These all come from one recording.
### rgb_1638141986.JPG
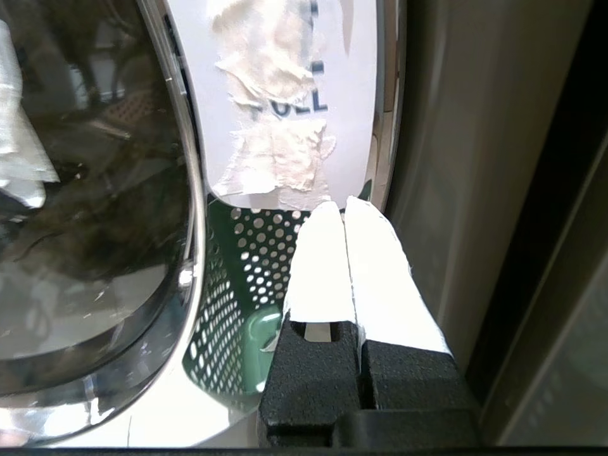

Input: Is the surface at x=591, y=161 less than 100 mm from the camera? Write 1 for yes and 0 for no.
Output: 0
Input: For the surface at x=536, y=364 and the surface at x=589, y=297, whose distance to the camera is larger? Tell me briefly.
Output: Farther: the surface at x=536, y=364
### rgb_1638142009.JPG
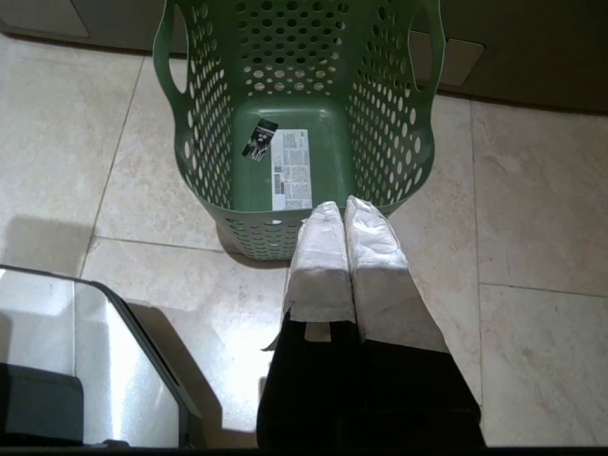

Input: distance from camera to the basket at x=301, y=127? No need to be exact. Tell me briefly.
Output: Depth: 794 mm.
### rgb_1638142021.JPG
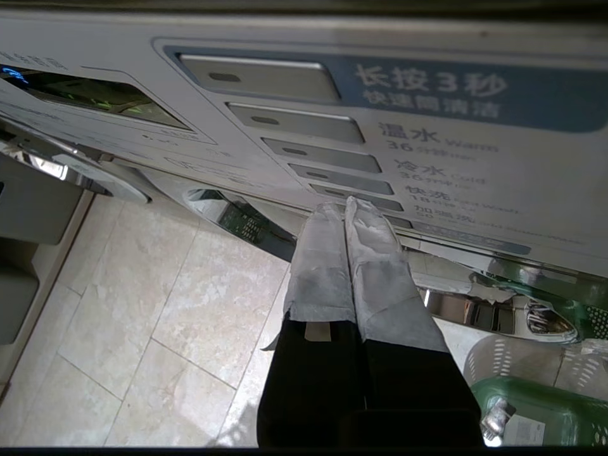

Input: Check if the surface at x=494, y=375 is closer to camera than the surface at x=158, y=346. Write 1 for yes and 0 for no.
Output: 1
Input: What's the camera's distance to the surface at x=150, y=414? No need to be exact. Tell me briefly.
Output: Close to 1183 mm.
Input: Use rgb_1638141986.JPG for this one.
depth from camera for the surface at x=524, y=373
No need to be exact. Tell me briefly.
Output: Depth: 272 mm.
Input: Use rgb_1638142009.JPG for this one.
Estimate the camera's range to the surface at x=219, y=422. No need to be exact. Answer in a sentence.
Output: It's 614 mm away.
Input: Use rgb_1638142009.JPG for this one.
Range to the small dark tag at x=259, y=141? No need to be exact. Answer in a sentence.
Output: I'd say 772 mm.
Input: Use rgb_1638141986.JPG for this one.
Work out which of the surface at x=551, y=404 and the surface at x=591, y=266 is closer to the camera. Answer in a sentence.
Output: The surface at x=591, y=266 is nearer.
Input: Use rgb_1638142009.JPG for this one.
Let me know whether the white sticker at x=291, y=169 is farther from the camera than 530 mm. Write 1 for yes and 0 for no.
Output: 1
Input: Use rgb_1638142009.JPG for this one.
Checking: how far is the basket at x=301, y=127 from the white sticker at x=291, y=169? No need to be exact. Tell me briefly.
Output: Around 92 mm, point to point.
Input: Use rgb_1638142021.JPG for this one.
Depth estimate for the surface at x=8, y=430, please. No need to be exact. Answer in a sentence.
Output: I'd estimate 1380 mm.
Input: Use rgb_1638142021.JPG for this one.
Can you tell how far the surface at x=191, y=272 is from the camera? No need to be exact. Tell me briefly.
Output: 1255 mm or so.
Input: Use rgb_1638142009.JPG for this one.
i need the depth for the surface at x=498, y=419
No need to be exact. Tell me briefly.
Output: Somewhere near 642 mm.
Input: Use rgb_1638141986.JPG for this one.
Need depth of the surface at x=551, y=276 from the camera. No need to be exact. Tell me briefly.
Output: Looks like 215 mm.
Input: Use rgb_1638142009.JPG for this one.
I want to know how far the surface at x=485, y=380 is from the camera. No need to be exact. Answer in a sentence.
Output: I'd estimate 660 mm.
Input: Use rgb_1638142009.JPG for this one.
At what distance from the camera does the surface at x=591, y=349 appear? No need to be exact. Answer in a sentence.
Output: It's roughly 689 mm from the lens.
